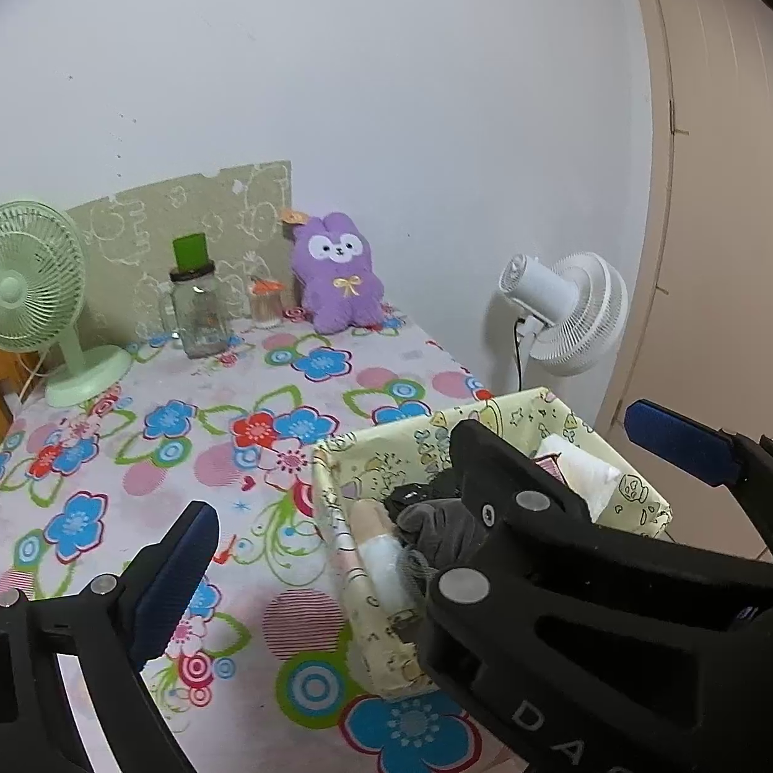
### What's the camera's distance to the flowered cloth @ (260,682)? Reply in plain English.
The depth of the flowered cloth @ (260,682) is 19.7 cm.

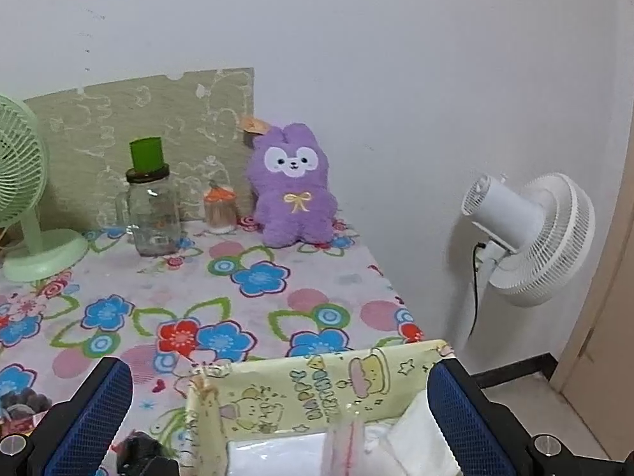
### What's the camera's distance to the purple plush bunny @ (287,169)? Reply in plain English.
The depth of the purple plush bunny @ (287,169) is 63.8 cm.

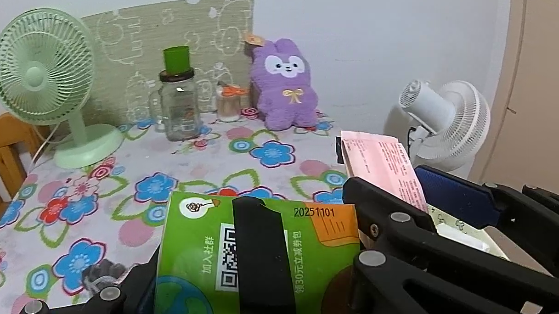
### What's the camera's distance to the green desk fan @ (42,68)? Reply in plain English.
The depth of the green desk fan @ (42,68) is 33.7 cm.

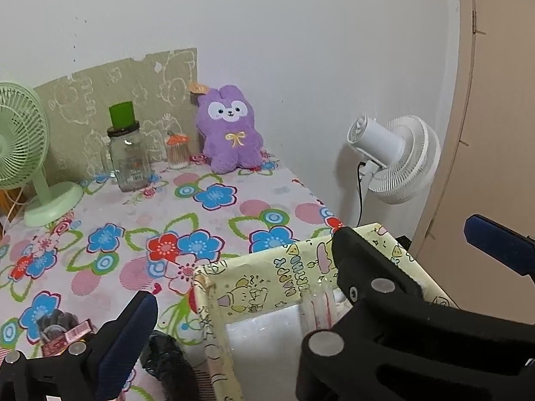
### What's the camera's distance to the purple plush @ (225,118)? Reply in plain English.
The depth of the purple plush @ (225,118) is 55.2 cm.

